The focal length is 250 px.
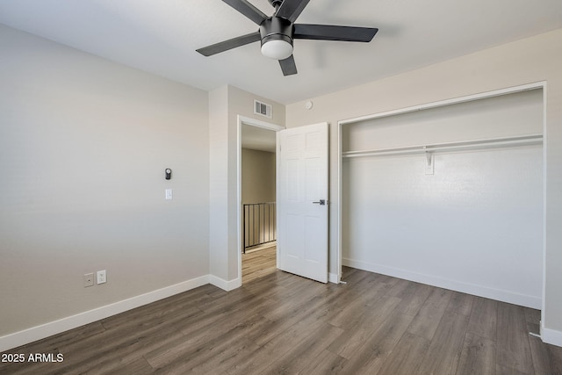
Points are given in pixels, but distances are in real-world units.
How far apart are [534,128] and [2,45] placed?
496 cm

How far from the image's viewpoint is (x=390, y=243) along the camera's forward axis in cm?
357

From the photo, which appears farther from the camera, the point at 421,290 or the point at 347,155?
the point at 347,155

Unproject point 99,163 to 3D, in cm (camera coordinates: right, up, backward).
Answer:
(-181, 24, -245)

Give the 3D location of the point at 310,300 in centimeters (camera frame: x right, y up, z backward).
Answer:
(34, -131, -284)

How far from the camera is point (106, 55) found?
8.00 ft

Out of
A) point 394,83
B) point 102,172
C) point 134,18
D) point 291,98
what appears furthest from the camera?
point 291,98

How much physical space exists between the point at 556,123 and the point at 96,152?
163 inches

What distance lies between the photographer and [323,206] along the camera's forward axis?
3342 mm

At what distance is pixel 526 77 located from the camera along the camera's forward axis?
2.20 meters

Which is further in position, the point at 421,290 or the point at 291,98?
the point at 291,98

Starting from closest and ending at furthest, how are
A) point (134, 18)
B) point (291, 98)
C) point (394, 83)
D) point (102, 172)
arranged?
point (134, 18) < point (102, 172) < point (394, 83) < point (291, 98)

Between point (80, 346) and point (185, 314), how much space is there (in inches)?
33.4

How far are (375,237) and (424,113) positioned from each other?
1.85 metres

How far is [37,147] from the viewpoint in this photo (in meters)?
2.12

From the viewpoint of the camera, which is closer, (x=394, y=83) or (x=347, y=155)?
(x=394, y=83)

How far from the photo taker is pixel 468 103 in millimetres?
2883

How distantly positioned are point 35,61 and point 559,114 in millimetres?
4438

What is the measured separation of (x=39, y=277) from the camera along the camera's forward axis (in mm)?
2133

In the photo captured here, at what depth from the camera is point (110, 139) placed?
8.27 feet

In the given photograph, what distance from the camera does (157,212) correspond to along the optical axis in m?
2.88

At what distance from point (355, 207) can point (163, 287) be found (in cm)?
290

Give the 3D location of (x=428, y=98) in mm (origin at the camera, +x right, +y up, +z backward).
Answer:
(1632, 984, -2723)
